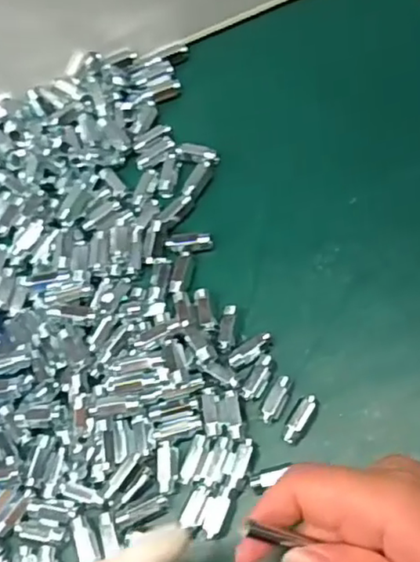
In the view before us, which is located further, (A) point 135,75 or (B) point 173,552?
(A) point 135,75

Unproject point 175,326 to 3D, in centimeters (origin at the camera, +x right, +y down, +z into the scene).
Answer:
(-1.9, 2.6, 35.1)

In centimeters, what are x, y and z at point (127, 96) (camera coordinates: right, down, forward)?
(-5.7, -12.7, 44.7)

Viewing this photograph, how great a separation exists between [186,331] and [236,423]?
0.193 ft

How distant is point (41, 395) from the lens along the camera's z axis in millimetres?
351

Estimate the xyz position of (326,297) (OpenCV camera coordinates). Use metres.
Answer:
(0.069, 0.010, 0.360)

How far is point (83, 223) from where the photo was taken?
0.408m

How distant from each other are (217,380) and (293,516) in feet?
0.361

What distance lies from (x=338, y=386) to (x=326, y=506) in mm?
103

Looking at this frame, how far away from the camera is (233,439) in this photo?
33.0cm

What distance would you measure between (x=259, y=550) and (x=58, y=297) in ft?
0.643

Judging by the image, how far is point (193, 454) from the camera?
332 mm

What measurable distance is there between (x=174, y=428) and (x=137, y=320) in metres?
0.071

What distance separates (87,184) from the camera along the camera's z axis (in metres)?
0.420

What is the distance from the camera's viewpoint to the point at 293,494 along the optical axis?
250 millimetres

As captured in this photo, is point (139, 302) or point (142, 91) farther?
point (142, 91)

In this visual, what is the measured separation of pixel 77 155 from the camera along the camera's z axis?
1.391ft

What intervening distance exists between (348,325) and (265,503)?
132 millimetres

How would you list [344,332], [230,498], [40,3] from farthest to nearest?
[40,3] → [344,332] → [230,498]

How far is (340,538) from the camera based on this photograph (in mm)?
249

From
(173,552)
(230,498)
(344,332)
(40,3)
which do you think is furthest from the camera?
(40,3)

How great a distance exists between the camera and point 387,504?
0.235 metres
